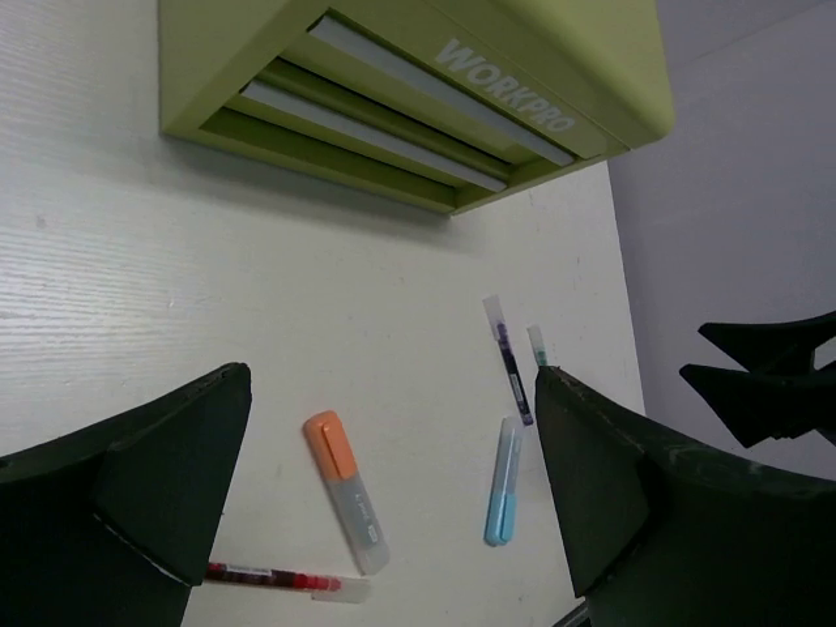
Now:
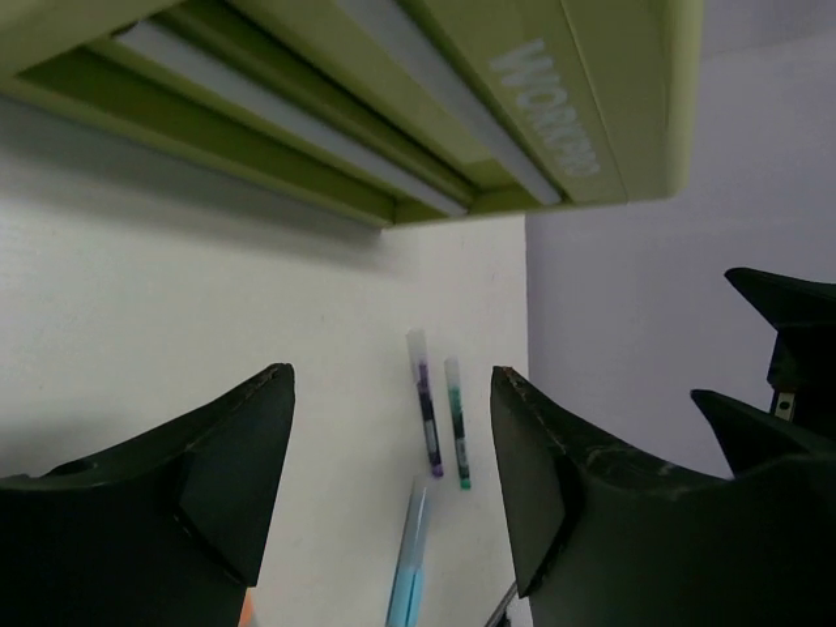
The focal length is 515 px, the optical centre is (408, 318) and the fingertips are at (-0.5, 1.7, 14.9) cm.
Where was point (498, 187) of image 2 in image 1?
[526, 162]
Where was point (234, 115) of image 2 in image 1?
[322, 137]
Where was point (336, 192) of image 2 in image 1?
[403, 186]
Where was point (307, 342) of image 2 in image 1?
[395, 308]
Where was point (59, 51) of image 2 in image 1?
[217, 108]
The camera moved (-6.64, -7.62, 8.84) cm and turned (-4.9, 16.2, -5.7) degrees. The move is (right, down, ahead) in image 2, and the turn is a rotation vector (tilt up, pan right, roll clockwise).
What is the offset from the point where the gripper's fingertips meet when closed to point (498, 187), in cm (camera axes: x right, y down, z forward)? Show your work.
Same point in image 1: (526, 162)
Lens distortion: small
Without the rotation = (526, 162) rotated by (4.9, -16.2, 5.7) degrees = (397, 123)
Parallax in x = 397 − 498 = -101 px
Pixels from centre = 397 − 408 = -11 px
Depth = (focal length × move right − pixels from centre × move ahead) ÷ parallax = (515 × (-6.64) − (-11) × 8.84) ÷ (-101) = (-3419.6 − (-97.24)) ÷ (-101) = -3322.36 ÷ (-101) = 32.9 cm
Right of the camera = (x − centre x) × depth ÷ focal length = (498 − 408) × 32.9 ÷ 515 = 5.7 cm
Down from the camera = (y − centre y) × depth ÷ focal length = (187 − 318) × 32.9 ÷ 515 = -8.4 cm
Offset = (right, down, depth) − fingertips = (5.7, -8.4, 32.9) − (-0.5, 1.7, 14.9) = (6.2, -10.1, 18.0) cm
Would the fingertips close on that exact spot? no
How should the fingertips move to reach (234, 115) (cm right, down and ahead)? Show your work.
Same point in image 1: (322, 137)
Lens distortion: small
Without the rotation = (322, 137) rotated by (4.9, -16.2, 5.7) degrees = (178, 50)
Parallax in y = 50 − 115 = -65 px
Pixels from centre = 50 − 318 = -268 px
Depth = (focal length × move down − pixels from centre × move ahead) ÷ parallax = (515 × (-7.62) − (-268) × 8.84) ÷ (-65) = (-3924.3 − (-2369.12)) ÷ (-65) = -1555.18 ÷ (-65) = 23.9 cm
Right of the camera = (x − centre x) × depth ÷ focal length = (234 − 408) × 23.9 ÷ 515 = -8.1 cm
Down from the camera = (y − centre y) × depth ÷ focal length = (115 − 318) × 23.9 ÷ 515 = -9.4 cm
Offset = (right, down, depth) − fingertips = (-8.1, -9.4, 23.9) − (-0.5, 1.7, 14.9) = (-7.6, -11.1, 9.0) cm
Would the fingertips close on that exact spot? no
